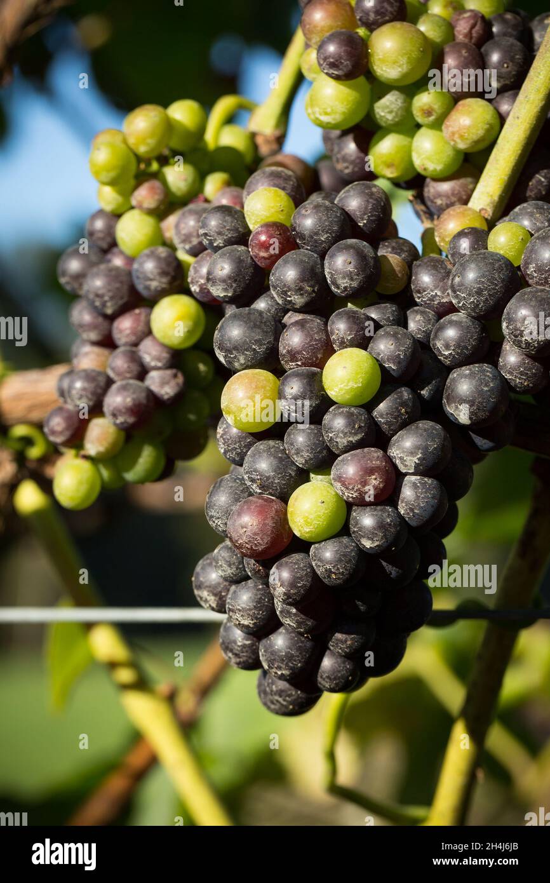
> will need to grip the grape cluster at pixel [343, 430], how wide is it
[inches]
2.2
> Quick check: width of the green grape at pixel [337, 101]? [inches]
0.6
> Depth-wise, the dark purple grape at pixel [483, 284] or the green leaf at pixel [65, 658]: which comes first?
dark purple grape
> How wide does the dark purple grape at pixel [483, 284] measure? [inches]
0.6
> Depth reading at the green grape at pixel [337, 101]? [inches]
10.4
